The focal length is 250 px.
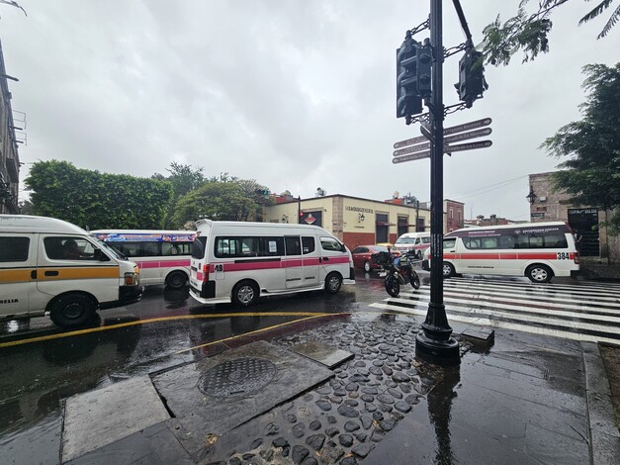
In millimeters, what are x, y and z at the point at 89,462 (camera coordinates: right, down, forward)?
(-1762, 1837, 2016)

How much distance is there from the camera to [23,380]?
337 centimetres

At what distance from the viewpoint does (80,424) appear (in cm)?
245

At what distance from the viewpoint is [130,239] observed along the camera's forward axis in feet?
30.6

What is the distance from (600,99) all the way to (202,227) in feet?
54.6

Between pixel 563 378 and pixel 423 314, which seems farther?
pixel 423 314

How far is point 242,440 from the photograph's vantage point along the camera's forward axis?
2.23m

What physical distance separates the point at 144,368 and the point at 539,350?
620 centimetres

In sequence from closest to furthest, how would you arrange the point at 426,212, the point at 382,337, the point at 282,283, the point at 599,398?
1. the point at 599,398
2. the point at 382,337
3. the point at 282,283
4. the point at 426,212

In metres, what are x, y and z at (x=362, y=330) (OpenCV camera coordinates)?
(1.05, 1.97, 5.04)

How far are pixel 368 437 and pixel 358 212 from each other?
22373mm

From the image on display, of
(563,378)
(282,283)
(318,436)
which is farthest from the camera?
(282,283)

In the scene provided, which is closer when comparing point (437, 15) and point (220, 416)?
point (220, 416)

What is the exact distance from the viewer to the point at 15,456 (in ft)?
6.94

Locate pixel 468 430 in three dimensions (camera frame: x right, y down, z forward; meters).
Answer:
(1.47, 1.84, 2.34)

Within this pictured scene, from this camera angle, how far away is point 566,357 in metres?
3.90

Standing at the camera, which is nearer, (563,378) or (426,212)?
(563,378)

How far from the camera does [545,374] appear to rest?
3.37 m

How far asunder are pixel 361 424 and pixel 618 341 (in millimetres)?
5508

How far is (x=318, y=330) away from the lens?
5.04 meters

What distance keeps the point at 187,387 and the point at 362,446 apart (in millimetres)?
2142

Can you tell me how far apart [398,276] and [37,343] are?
8.86m

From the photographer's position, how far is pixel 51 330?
5.21 m
